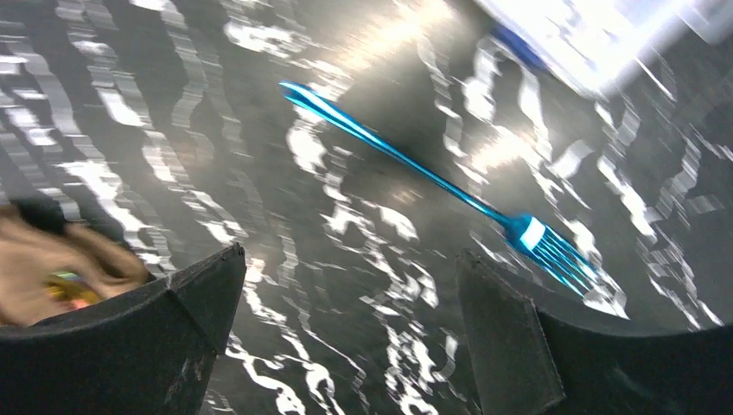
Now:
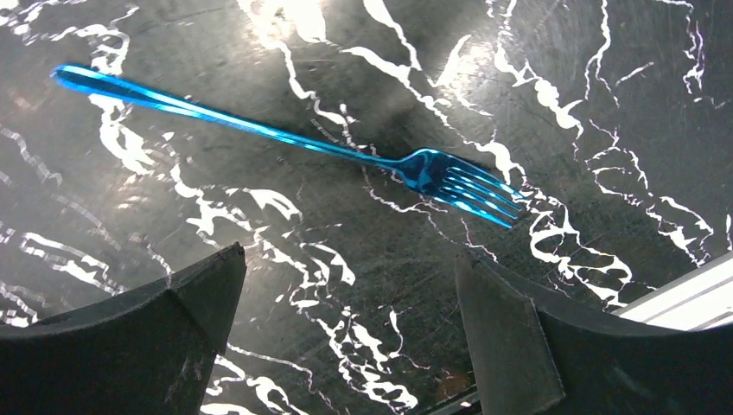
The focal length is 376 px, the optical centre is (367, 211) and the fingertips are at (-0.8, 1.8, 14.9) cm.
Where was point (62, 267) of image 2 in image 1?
[210, 224]
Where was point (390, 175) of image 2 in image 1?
[494, 226]
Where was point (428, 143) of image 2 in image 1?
[531, 211]
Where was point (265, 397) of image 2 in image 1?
[314, 384]
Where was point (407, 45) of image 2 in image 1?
[542, 139]
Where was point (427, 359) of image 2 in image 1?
[466, 390]
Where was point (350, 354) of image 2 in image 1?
[402, 366]
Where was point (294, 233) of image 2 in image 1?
[407, 252]
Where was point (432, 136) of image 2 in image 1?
[537, 207]
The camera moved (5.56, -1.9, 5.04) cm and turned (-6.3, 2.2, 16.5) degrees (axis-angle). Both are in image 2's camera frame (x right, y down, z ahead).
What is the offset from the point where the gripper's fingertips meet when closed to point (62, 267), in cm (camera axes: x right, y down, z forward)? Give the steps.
Match in image 1: (210, 224)
Lens distortion: small
With the camera's turn undone = (210, 224) rotated by (6.3, -2.2, -16.5) degrees = (198, 230)
Disparity in x = 198 - 62 = 136 px
Pixels from centre = 198 - 367 = -169 px
Depth = (focal length · move right - pixels from centre · move ahead) / disparity = (376 · 5.56 - (-169) · 5.04) / 136 = (2090.56 - (-851.76)) / 136 = 2942.32 / 136 = 21.6 cm
Right of the camera ≈ -17.8 cm
Down from the camera ≈ 3.3 cm
Offset = (right, down, depth) - fingertips = (-17.8, 3.3, 21.6) - (-0.8, 1.8, 14.9) = (-17.0, 1.5, 6.7) cm
Would closing now pinch that exact spot? no
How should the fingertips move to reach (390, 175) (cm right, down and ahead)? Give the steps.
Match in image 1: (494, 226)
Lens distortion: small
With the camera's turn undone = (494, 226) rotated by (6.3, -2.2, -16.5) degrees = (472, 151)
Disparity in x = 472 - 390 = 82 px
Pixels from centre = 472 - 367 = 105 px
Depth = (focal length · move right - pixels from centre · move ahead) / disparity = (376 · 5.56 - 105 · 5.04) / 82 = (2090.56 - 529.2) / 82 = 1561.36 / 82 = 19.0 cm
Right of the camera = (x - centre x) · depth / focal length = (390 - 367) · 19.0 / 376 = 1.2 cm
Down from the camera = (y - centre y) · depth / focal length = (175 - 211) · 19.0 / 376 = -1.8 cm
Offset = (right, down, depth) - fingertips = (1.2, -1.8, 19.0) - (-0.8, 1.8, 14.9) = (2.0, -3.6, 4.1) cm
Would closing now pinch that exact spot? no
